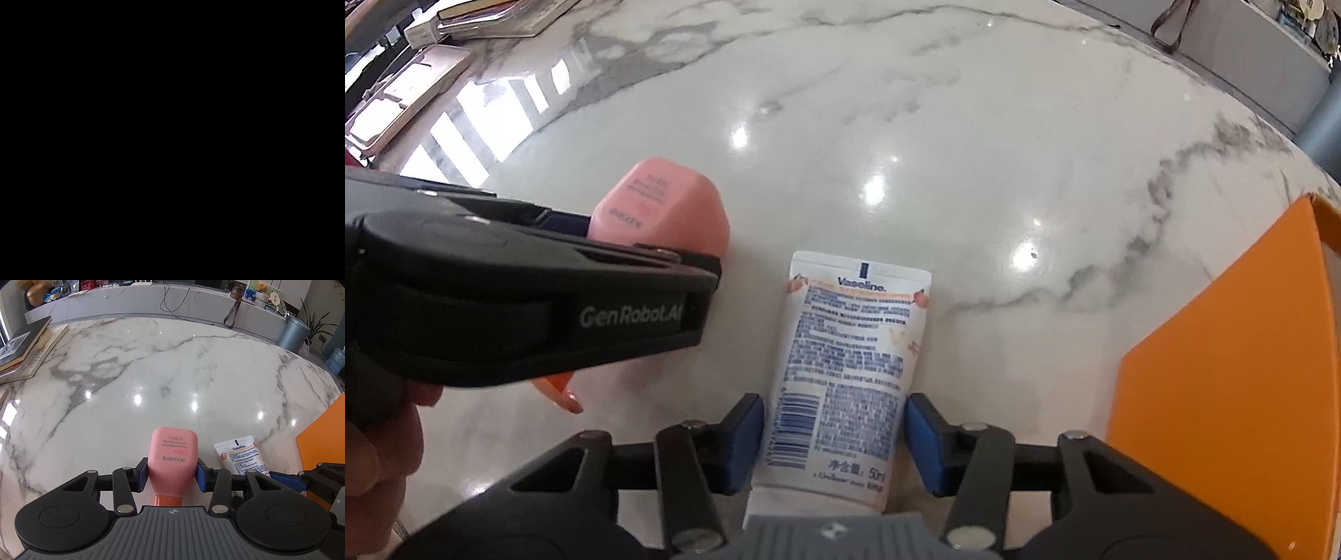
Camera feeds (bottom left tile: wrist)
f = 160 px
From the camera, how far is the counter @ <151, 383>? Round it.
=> approximately 23 centimetres
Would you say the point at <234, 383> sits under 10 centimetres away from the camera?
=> no
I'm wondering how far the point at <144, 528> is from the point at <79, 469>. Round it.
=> approximately 15 centimetres
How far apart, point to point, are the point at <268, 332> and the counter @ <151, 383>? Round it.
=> approximately 176 centimetres
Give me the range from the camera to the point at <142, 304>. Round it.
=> approximately 123 centimetres
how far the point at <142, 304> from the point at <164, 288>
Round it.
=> approximately 27 centimetres
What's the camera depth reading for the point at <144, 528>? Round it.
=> approximately 5 centimetres
